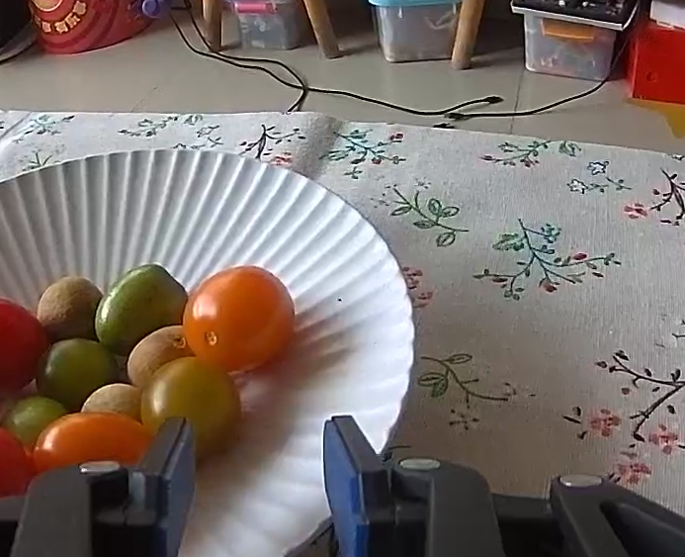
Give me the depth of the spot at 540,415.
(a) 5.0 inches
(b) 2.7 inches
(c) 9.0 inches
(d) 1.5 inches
(c)
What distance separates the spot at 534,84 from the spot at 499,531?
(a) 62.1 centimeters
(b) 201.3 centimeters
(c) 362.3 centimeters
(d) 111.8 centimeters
(d)
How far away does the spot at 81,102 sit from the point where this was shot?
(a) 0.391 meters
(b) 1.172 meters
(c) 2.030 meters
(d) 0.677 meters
(b)
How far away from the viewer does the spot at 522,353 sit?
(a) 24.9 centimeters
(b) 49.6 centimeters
(a)
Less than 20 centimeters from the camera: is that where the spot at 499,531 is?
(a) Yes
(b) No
(a)
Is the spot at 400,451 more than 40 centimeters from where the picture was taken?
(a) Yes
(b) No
(b)
